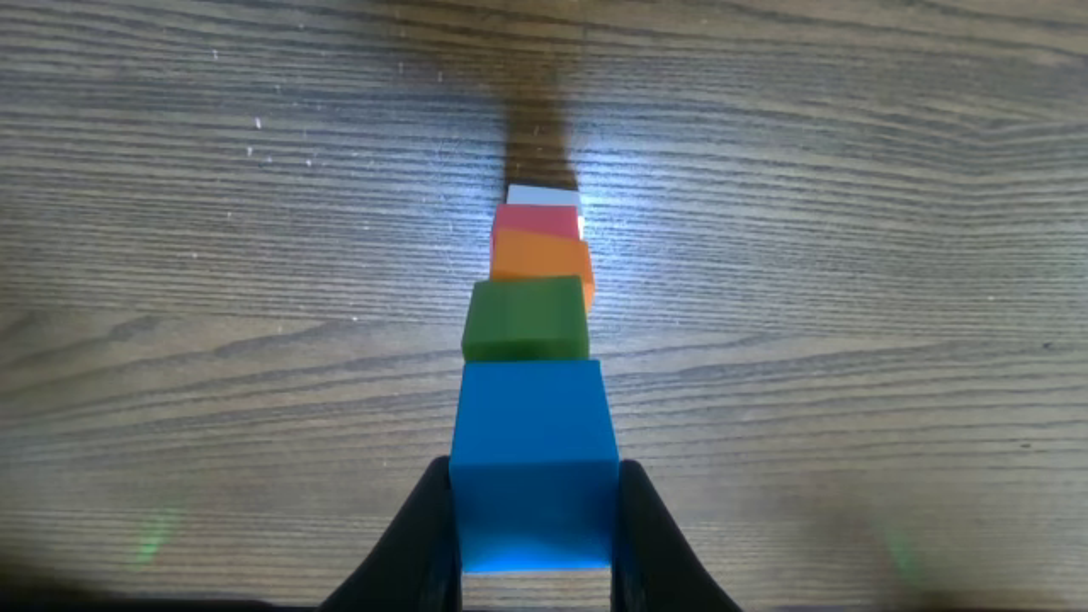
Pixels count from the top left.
(1) Compared with the small blue cube @ column 534, row 458, does the green cube @ column 512, row 332 have more room between it and the photo's bottom edge?
Solution: yes
(2) Calling sorted(objects, key=lambda o: o.y) on pixel coordinates with y pointing down, which is first, the green cube @ column 512, row 332 or the small blue cube @ column 534, row 458?
Solution: the green cube
(3) Starting at the camera, which would the arm touch after the longer straight move, the small blue cube @ column 534, row 458 or the orange cube @ column 531, row 255?
Solution: the orange cube
